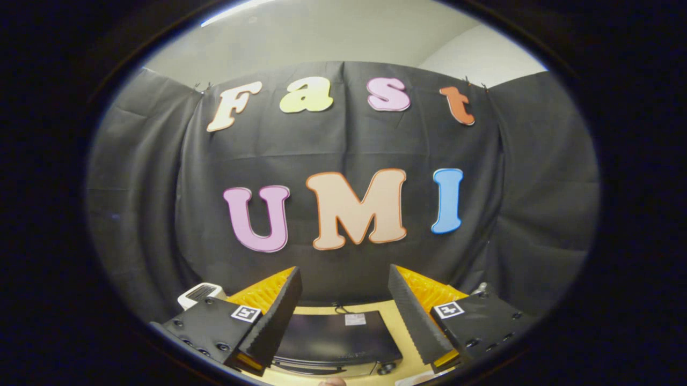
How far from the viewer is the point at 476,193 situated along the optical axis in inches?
25.66

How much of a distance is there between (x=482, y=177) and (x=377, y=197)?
0.553 meters

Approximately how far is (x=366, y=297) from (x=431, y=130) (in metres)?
0.857

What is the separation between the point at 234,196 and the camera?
594 millimetres

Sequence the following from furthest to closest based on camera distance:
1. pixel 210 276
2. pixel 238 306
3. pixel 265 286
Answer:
pixel 210 276 > pixel 265 286 > pixel 238 306

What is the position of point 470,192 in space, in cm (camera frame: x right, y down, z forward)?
(55.6, -3.7, 65.3)

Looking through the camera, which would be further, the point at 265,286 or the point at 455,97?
the point at 455,97

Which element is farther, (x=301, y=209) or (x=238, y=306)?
(x=301, y=209)

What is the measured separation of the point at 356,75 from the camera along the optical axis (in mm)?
602

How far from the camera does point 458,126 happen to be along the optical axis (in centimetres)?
63.4

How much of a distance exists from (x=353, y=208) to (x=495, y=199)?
2.430 ft

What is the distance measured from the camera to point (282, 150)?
23.63 inches

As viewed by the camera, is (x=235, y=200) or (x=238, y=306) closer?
(x=238, y=306)

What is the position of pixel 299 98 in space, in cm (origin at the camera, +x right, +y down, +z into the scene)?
(-20.4, -48.9, 60.5)

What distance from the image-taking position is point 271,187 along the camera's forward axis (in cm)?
59.5

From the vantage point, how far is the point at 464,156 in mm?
641

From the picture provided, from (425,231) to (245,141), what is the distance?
0.841m

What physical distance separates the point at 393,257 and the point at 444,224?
265mm

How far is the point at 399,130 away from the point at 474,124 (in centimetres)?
45.9

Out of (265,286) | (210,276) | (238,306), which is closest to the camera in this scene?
(238,306)

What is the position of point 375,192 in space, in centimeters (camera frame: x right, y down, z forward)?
(10.0, -3.1, 61.3)

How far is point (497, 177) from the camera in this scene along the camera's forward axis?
656mm

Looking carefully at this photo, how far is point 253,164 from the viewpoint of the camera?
1.961 feet
